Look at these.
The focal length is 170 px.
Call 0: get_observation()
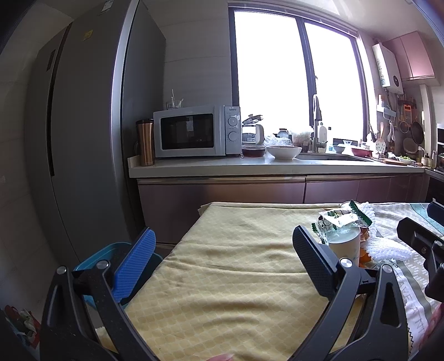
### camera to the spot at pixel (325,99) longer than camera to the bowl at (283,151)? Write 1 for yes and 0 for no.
1

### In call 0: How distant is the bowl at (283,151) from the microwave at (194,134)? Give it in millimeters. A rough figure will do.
About 431 millimeters, straight-line.

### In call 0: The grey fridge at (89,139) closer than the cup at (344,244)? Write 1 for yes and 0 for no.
0

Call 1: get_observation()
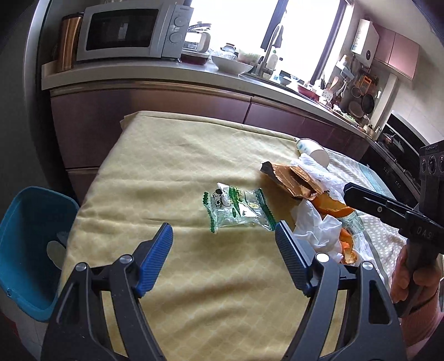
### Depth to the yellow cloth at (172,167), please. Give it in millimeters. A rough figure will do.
Somewhere near 217 millimeters.

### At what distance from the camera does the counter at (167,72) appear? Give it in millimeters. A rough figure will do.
Around 405 millimeters.

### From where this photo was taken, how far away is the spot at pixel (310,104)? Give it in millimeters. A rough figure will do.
I'd say 692 millimeters.

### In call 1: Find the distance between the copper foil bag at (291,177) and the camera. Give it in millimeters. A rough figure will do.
Roughly 240 millimeters.

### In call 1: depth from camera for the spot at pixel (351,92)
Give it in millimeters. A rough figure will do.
It's 1389 millimeters away.

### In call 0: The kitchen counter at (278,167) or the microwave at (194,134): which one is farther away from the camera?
It would be the microwave.

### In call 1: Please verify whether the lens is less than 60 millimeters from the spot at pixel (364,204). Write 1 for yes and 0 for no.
0

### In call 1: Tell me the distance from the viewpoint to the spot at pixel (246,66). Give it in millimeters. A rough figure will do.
It's 583 millimeters away.

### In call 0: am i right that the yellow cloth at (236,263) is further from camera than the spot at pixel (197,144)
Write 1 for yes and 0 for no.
0

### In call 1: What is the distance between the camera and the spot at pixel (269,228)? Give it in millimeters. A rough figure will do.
It's roughly 186 millimeters from the lens.

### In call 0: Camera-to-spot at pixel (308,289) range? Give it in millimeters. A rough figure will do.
About 182 millimeters from the camera.

